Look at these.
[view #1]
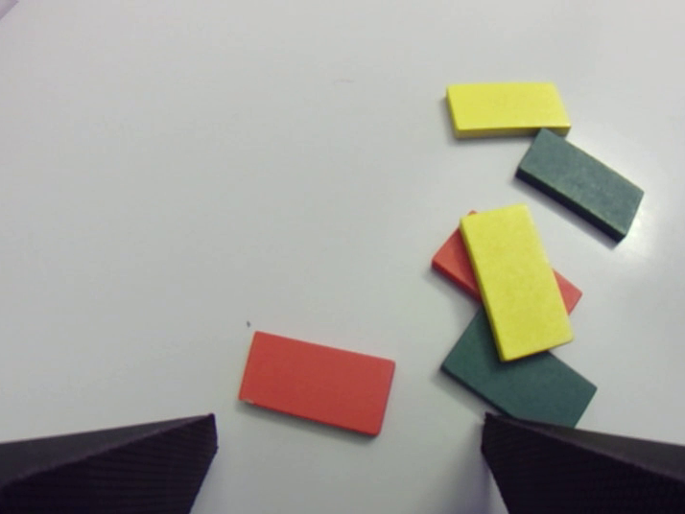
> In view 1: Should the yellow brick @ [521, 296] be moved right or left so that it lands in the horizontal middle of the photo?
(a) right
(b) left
(b) left
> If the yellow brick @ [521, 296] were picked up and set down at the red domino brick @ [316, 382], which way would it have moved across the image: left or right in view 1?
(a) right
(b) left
(b) left
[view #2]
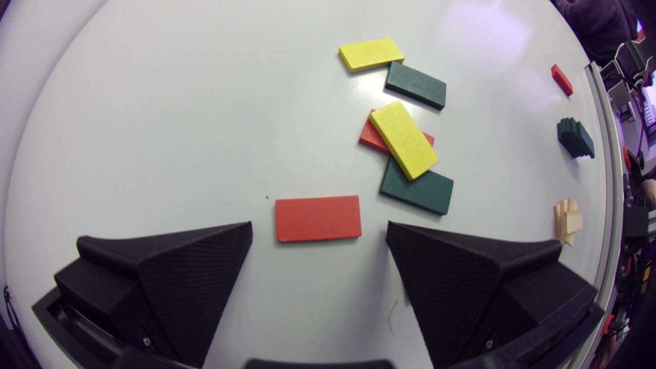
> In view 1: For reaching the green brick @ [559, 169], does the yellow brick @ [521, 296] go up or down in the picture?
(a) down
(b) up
(b) up
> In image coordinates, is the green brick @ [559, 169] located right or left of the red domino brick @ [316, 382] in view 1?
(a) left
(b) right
(b) right
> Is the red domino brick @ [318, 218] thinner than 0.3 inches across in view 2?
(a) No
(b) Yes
(a) No
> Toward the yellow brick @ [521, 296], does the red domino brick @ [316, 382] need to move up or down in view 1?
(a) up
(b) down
(a) up
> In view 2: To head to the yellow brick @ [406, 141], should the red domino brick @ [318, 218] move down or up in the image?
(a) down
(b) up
(b) up
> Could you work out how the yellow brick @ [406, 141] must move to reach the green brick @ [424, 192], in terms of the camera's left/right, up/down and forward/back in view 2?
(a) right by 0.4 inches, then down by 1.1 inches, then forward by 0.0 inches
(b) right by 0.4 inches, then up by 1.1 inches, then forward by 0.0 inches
(a) right by 0.4 inches, then down by 1.1 inches, then forward by 0.0 inches
